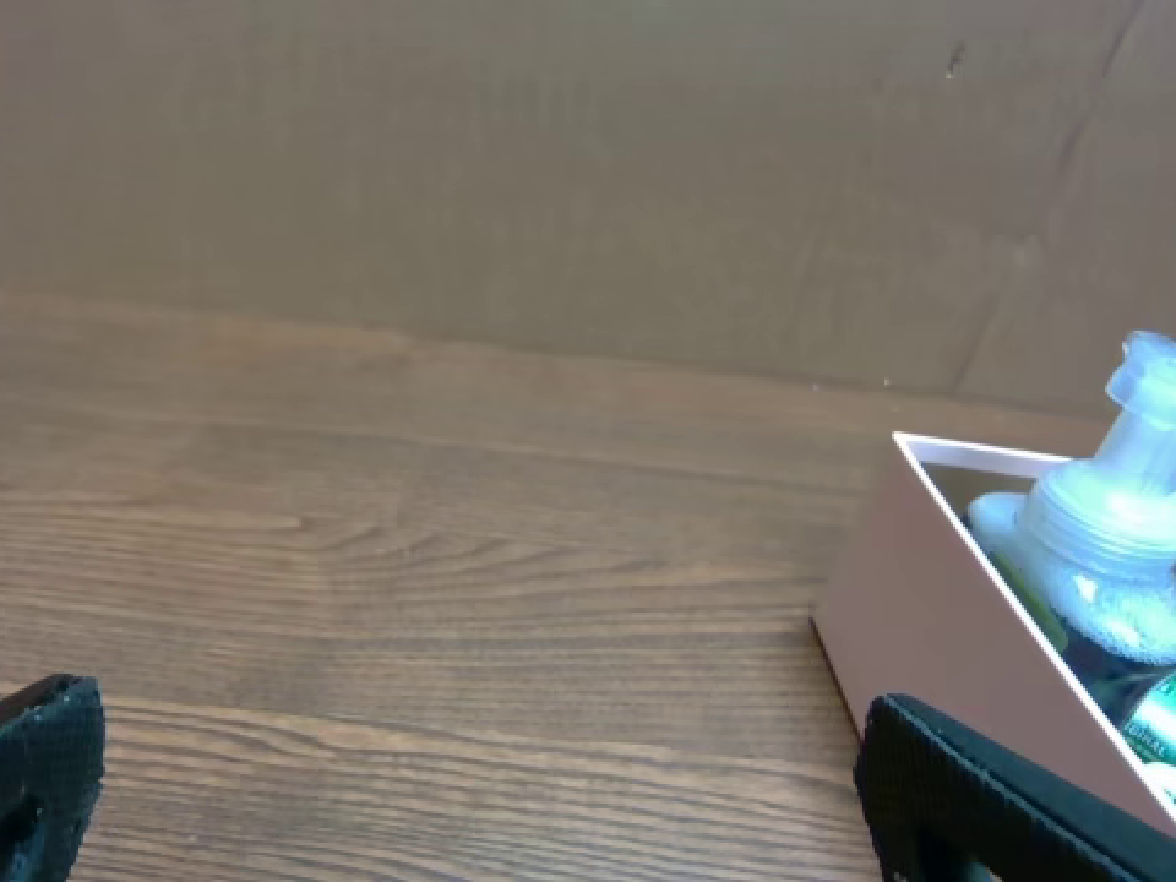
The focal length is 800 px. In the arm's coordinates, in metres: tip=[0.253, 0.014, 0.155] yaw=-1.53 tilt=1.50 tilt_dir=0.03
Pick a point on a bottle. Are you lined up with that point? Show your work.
Bottle: at (1081, 540)
Spot straight below the gripper: below the picture
Offset right in the picture: about 0.197 m
Offset up in the picture: about 0.134 m
Picture right, in the arm's axes = (cos(yaw), sin(yaw)) = (cos(-1.53), sin(-1.53)) = (0.041, -0.999)
Picture up, in the arm's axes = (-sin(yaw), cos(yaw)) = (0.999, 0.041)
Move = offset right * picture right + offset up * picture up = 0.197 * (0.041, -0.999) + 0.134 * (0.999, 0.041) = (0.142, -0.191) m
Target = tip + move = (0.253, 0.014) + (0.142, -0.191) = (0.395, -0.177) m
Length of the move = sqrt(0.142^2 + (-0.191)^2) = 0.238 m
Lined up (within 0.02 m)? 0.238 >= 0.02, so no
